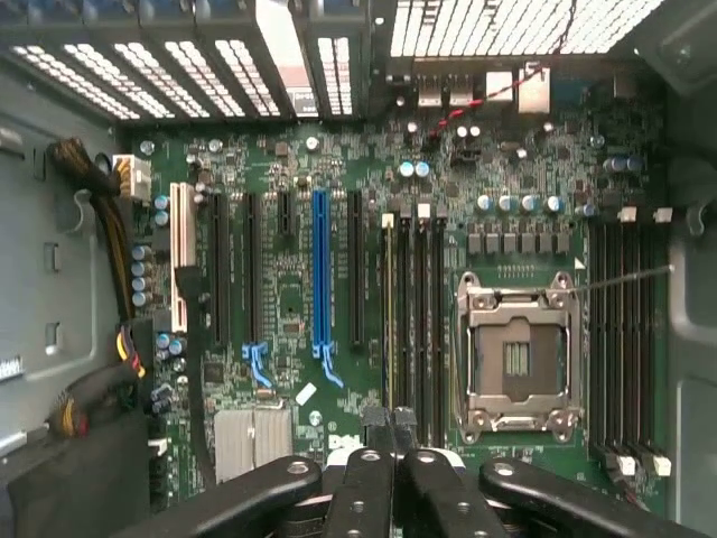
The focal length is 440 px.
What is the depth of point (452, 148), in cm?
26.3
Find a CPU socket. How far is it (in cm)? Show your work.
Location: (517, 359)
Endpoints: (517, 288), (517, 430)
Size in pixels = 430 - 288 = 142 px
Physical size ≈ 8.4 cm
Depth = focal length * physical size / size in pixels = 440 * 8.4 / 142 = 26.0 cm
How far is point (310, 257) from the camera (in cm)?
26.5
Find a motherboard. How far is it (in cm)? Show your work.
Location: (407, 260)
Endpoints: (136, 290), (666, 297)
Size in pixels = sqrt((666 - 136)^2 + (297 - 290)^2) = 530 px
Physical size ≈ 31.5 cm
Depth = focal length * physical size / size in pixels = 440 * 31.5 / 530 = 26.2 cm
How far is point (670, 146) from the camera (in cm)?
25.7
